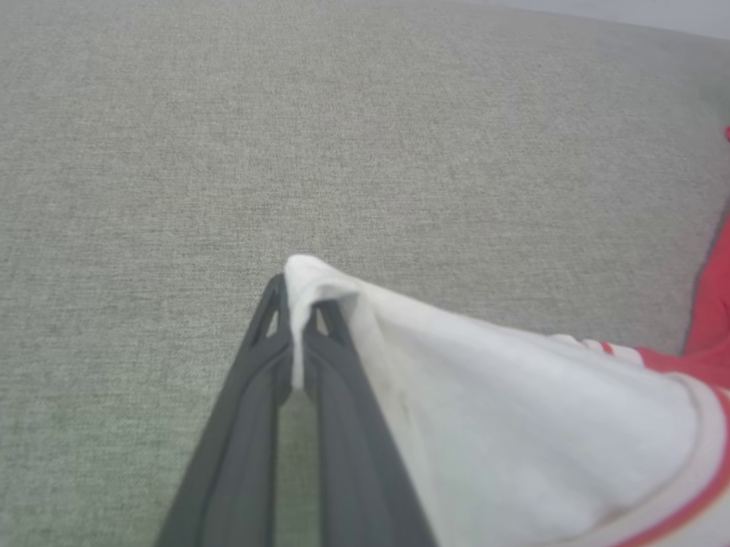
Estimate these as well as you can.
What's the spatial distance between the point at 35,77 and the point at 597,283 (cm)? 29.7 centimeters.
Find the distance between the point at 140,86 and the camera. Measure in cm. 19.3 centimeters.
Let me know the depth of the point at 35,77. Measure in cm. 18.5 centimeters.
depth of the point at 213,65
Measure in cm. 21.4 centimeters.
